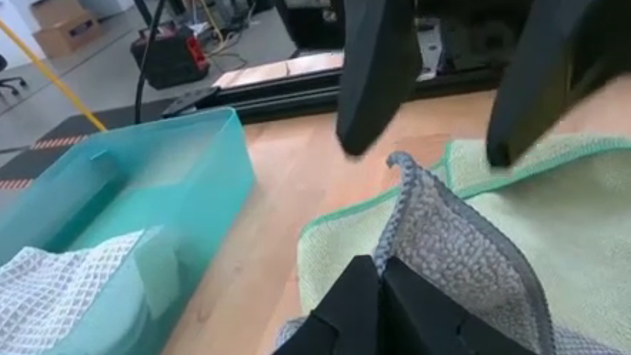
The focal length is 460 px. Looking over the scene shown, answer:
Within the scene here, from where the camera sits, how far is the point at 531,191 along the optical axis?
11.08 inches

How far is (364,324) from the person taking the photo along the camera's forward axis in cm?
7.0

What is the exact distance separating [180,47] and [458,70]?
340.9cm

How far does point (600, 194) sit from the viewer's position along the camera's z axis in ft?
0.850

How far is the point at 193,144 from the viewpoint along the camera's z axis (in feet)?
1.459

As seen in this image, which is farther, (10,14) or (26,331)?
(10,14)

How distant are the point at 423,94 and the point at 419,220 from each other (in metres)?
0.365

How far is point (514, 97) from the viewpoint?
0.110m

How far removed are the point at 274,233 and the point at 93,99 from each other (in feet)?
13.843

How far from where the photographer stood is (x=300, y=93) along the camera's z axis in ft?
1.721

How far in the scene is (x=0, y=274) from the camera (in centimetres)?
36.8

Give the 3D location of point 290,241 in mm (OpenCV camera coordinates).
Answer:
(-18, 48, 345)

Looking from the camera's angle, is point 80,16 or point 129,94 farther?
point 80,16

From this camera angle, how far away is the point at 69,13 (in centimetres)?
533.9

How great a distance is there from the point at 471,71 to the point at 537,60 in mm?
338

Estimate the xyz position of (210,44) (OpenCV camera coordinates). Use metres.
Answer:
(-0.905, -1.148, 4.100)

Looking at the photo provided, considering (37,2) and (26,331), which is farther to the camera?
(37,2)
